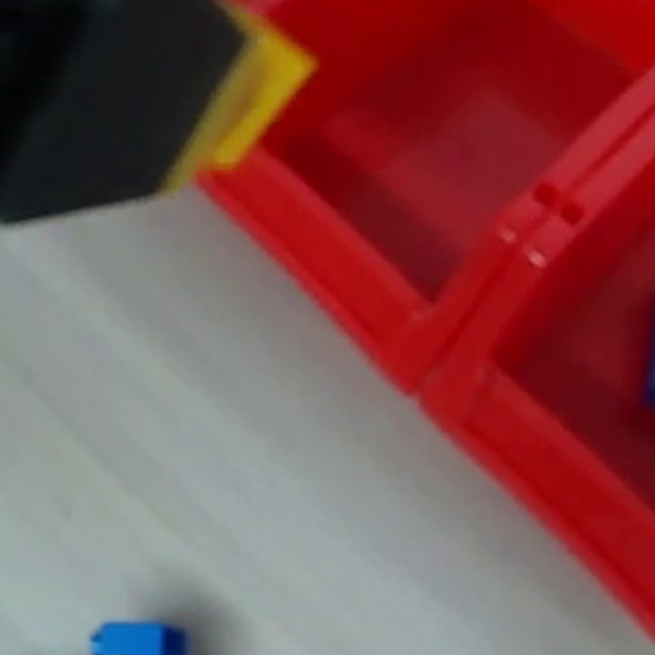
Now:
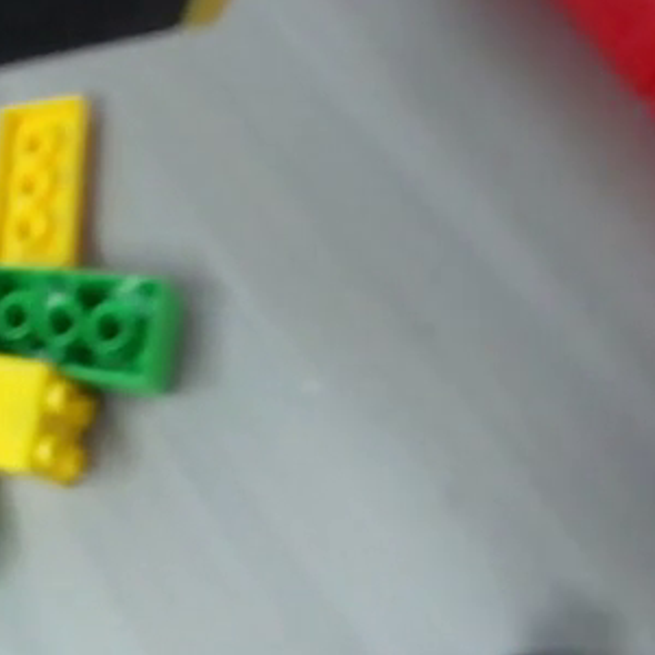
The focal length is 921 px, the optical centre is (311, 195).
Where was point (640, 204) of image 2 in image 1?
[198, 250]
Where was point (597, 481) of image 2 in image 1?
[176, 478]
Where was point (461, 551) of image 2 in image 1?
[76, 545]
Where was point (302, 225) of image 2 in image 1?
out of view
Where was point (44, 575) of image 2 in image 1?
out of view
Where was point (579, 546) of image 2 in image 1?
[168, 532]
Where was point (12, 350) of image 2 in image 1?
out of view
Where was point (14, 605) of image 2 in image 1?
out of view
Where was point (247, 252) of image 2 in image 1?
out of view
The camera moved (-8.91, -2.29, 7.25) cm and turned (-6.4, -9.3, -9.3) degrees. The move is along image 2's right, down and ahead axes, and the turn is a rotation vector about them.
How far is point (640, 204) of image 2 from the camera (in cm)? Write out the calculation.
Same point in image 1: (198, 250)
Lens distortion: too large to triangulate
Depth: about 27.3 cm
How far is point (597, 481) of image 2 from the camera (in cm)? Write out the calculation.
Same point in image 1: (176, 478)
Lens distortion: too large to triangulate
Depth: about 23.9 cm
